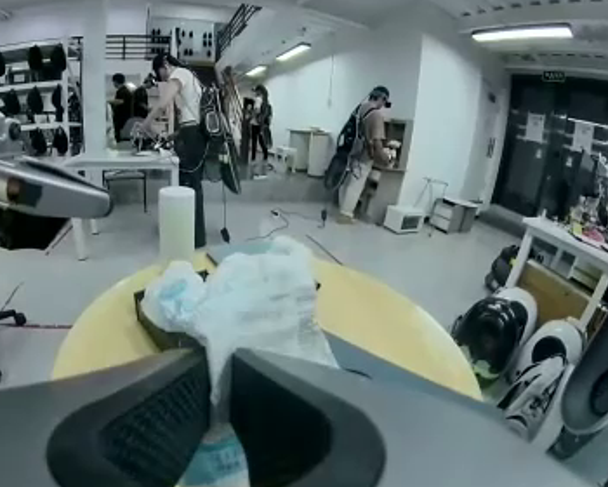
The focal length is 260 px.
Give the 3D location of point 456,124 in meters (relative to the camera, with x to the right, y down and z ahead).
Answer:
(2.228, -1.599, 3.476)

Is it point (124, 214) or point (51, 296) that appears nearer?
point (51, 296)

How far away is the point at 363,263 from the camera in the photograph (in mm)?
2392

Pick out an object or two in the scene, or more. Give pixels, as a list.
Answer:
- packet (247, 298)

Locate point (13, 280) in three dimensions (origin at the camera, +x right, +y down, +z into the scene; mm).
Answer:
(-1930, 315, 1078)

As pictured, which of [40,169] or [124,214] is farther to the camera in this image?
[124,214]

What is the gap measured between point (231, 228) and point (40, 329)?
6.266 feet

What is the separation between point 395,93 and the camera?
324.8 centimetres

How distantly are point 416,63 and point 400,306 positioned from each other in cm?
354.4

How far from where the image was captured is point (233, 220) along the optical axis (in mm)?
2821

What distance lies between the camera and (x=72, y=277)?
4.393 ft

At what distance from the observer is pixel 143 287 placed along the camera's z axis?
1.327ft

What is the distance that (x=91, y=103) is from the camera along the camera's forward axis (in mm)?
2138

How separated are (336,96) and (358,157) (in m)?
1.80

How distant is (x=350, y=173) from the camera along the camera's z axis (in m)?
3.21

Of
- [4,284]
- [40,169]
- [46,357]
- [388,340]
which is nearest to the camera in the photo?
[40,169]

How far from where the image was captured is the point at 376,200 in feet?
11.00

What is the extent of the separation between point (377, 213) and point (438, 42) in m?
2.39
